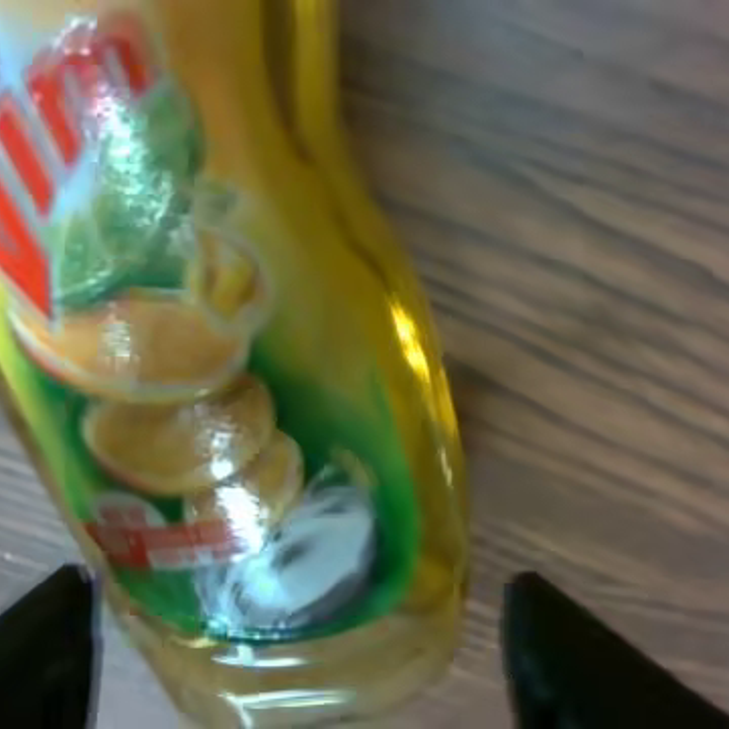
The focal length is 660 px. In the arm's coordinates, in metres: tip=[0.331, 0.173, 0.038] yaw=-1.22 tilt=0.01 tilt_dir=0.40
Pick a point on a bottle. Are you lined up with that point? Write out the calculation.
Bottle: pixel (165, 254)
Going straight down, the gripper lands at: (316, 602)
Error right in the picture ≈ -0.017 m
Error up in the picture ≈ 0.053 m
Picture right, in the arm's axes = (cos(yaw), sin(yaw)) = (cos(-1.22), sin(-1.22)) = (0.344, -0.939)
Picture up, in the arm's axes = (-sin(yaw), cos(yaw)) = (0.939, 0.344)
Move = error right * picture right + error up * picture up = -0.017 * (0.344, -0.939) + 0.053 * (0.939, 0.344) = (0.044, 0.034) m
New position = tip + move = (0.331, 0.173) + (0.044, 0.034) = (0.375, 0.207) m
Distance to move = sqrt(0.044^2 + 0.034^2) = 0.056 m
Lined up (within 0.02 m)? 0.056 >= 0.02, so no
